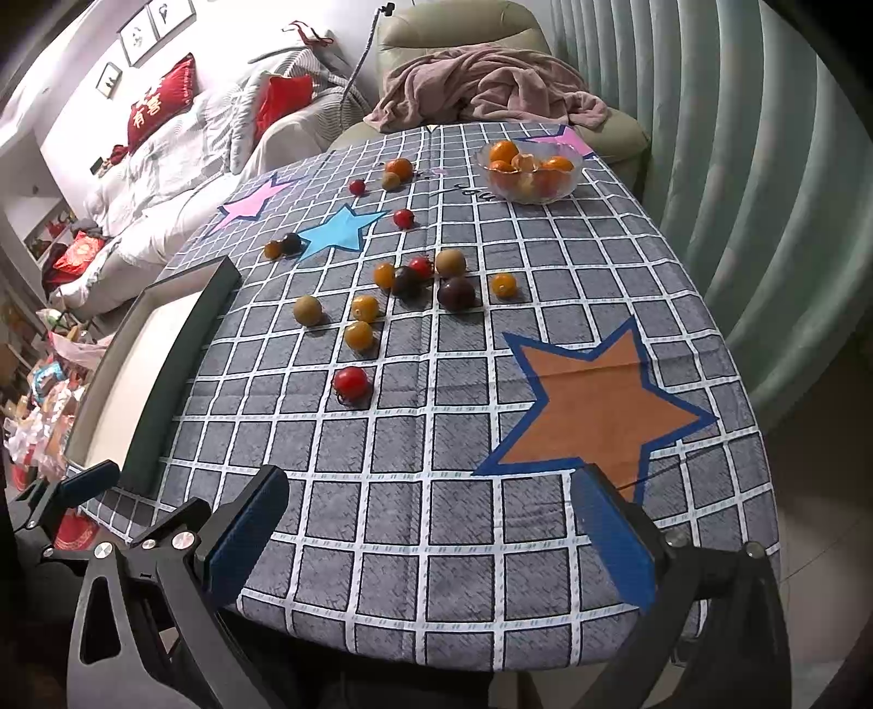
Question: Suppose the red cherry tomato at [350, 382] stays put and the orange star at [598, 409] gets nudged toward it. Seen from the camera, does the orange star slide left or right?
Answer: Left

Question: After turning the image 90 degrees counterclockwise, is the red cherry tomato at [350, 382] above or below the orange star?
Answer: Below

